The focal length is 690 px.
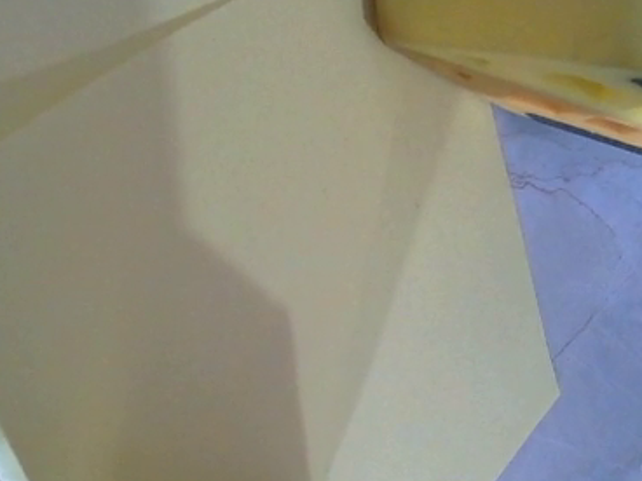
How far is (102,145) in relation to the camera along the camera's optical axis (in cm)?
7.1

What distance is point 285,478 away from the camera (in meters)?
0.09

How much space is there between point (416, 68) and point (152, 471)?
7.0 cm

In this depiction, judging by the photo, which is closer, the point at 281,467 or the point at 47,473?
the point at 47,473

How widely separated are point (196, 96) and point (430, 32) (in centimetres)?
3.2

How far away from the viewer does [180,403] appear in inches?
3.10

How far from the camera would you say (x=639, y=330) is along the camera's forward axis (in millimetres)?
178

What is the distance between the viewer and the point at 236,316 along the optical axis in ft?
0.28

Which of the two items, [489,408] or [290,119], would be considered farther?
[489,408]

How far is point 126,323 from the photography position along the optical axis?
74 mm

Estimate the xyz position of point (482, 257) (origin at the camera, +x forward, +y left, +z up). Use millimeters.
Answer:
(124, -29, -3)

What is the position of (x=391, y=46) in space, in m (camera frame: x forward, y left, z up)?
(0.099, -0.010, 0.027)

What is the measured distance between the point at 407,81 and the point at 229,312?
4.7cm

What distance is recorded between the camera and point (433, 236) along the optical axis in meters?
0.11

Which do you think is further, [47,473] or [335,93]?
[335,93]

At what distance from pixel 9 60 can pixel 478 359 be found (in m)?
0.09

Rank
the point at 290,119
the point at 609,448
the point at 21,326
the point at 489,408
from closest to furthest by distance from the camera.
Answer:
1. the point at 21,326
2. the point at 290,119
3. the point at 489,408
4. the point at 609,448

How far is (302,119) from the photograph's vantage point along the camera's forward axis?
91 mm

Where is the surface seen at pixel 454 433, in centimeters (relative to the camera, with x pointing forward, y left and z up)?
(12.0, -2.4, -3.4)

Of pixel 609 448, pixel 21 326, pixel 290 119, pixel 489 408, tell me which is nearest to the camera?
pixel 21 326

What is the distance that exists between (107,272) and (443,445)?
7.2 centimetres

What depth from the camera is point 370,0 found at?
100 millimetres

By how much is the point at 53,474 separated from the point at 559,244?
11.1 centimetres
